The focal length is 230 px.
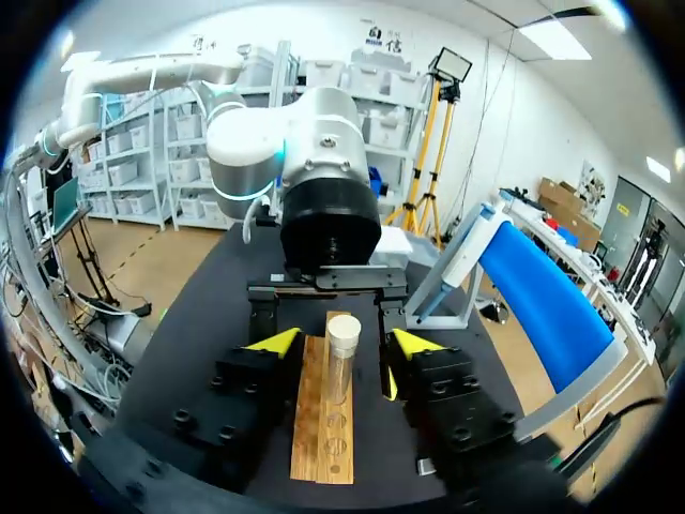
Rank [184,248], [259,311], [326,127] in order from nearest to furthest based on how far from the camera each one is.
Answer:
[259,311] < [326,127] < [184,248]

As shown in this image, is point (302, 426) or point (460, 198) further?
point (460, 198)

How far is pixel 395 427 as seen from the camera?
24.5 cm

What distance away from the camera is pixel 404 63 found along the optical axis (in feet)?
5.315

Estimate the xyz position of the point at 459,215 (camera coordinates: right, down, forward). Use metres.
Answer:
(1.370, -0.418, 2.490)

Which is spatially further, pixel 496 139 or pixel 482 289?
pixel 496 139

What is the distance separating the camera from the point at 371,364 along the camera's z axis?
34.3 cm

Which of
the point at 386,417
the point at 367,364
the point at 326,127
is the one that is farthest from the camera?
the point at 367,364

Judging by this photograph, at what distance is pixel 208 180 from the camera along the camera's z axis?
1.751 metres

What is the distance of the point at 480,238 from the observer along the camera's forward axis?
0.816 feet

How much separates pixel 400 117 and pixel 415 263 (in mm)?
1248

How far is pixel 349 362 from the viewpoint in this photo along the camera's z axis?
0.155 meters

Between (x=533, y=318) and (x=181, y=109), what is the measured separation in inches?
115.01

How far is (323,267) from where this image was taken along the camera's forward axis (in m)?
0.177

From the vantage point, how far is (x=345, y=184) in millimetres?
135

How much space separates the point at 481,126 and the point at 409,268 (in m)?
2.278

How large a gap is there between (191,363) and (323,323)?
26.0cm

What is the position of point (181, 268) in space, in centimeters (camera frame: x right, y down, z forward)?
(-139.0, 15.2, 152.1)

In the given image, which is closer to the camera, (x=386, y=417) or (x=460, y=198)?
(x=386, y=417)

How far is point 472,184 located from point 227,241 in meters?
2.617

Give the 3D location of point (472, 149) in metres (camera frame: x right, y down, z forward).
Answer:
(1.404, -1.127, 2.068)

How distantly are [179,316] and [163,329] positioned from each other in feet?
0.155

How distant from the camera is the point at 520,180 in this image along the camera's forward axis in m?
2.228
